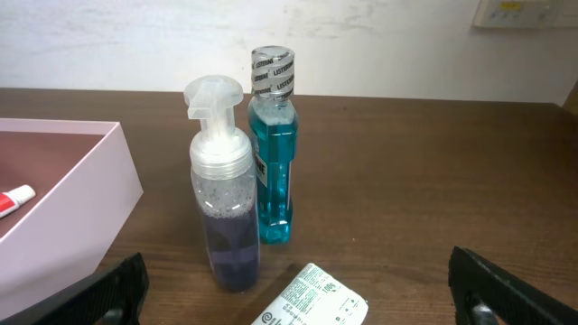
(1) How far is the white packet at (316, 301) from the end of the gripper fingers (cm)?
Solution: About 13.1 cm.
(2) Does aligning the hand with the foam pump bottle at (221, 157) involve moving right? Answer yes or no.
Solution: no
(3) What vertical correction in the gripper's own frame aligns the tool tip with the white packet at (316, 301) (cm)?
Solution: You'd move 10.5 cm down.
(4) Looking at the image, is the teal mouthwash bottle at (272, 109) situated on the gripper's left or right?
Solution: Left!
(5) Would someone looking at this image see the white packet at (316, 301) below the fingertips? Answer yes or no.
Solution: Yes.
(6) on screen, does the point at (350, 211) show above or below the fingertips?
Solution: In the photo, the point at (350, 211) is above the fingertips.
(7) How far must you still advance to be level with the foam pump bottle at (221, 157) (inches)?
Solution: Roughly 3.7 in ahead of the tips.
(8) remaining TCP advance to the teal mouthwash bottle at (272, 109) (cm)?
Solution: About 13.9 cm along the axis.
